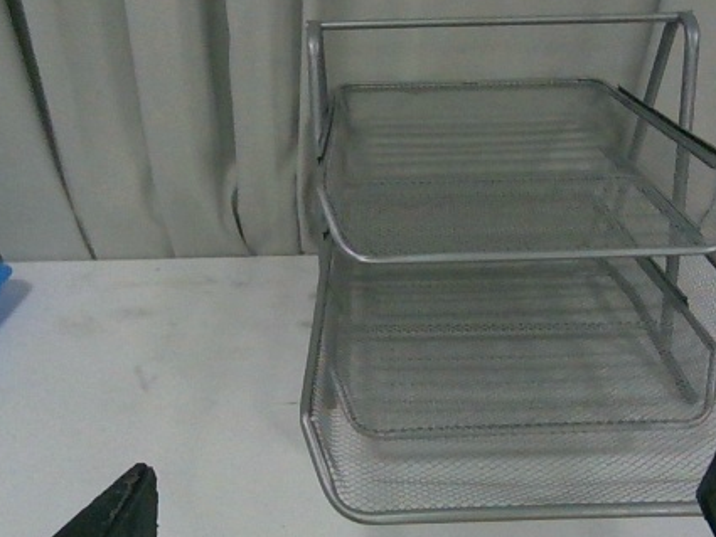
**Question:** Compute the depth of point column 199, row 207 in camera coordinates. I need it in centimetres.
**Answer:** around 70.3 cm

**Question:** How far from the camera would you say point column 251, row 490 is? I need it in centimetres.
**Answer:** around 44.7 cm

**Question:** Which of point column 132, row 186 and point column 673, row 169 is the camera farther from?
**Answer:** point column 132, row 186

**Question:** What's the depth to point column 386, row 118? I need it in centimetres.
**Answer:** around 68.3 cm

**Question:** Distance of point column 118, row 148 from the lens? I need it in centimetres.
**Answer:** around 68.1 cm

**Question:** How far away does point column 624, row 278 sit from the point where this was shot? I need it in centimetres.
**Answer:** around 62.3 cm

